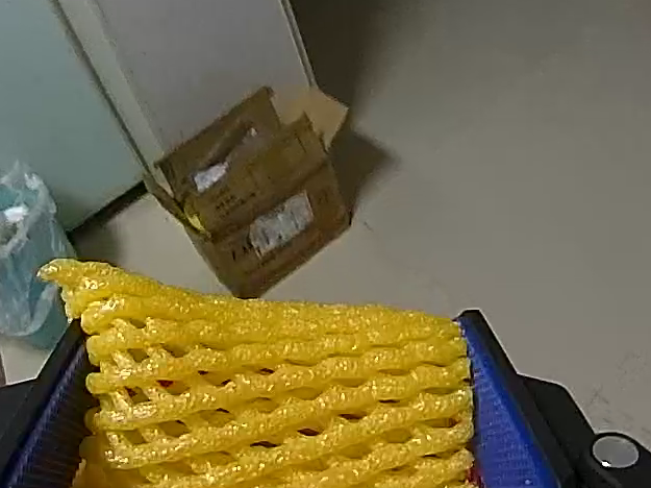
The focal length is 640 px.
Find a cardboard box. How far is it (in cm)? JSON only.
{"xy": [251, 187], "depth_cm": 103.6}
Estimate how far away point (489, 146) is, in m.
1.240
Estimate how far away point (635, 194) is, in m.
1.029
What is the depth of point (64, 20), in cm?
117.2
